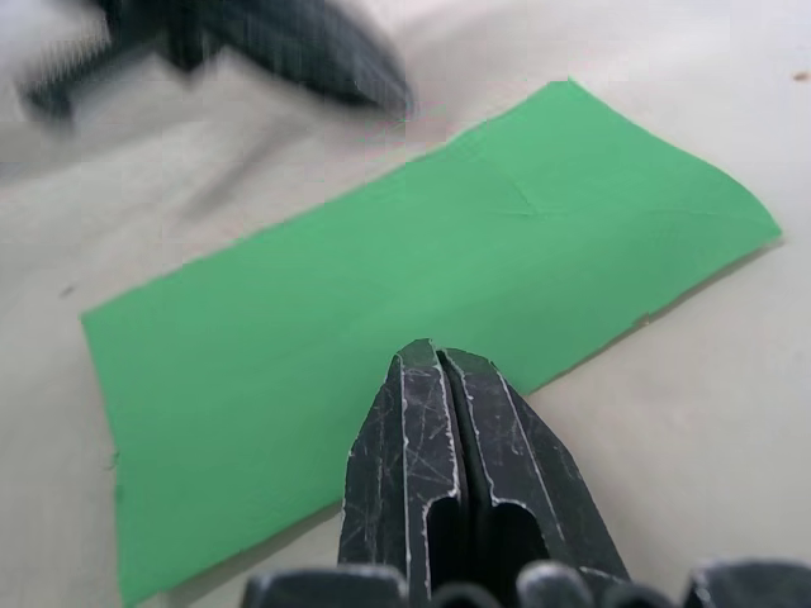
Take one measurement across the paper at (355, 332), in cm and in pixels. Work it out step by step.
True size ~ 15.7 cm
Edge pixels: (118, 456), (693, 157)
Apparent size = sqrt((693 - 118)**2 + (456 - 157)**2) = 648 px
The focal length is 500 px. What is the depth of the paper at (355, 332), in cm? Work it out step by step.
Depth = focal length * true size / apparent size = 500 * 15.7 / 648 = 12.1 cm
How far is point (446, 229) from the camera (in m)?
0.130
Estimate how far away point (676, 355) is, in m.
0.103
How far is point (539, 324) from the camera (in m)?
0.110
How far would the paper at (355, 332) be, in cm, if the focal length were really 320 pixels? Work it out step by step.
Depth = focal length * true size / apparent size = 320 * 15.7 / 648 = 7.8 cm
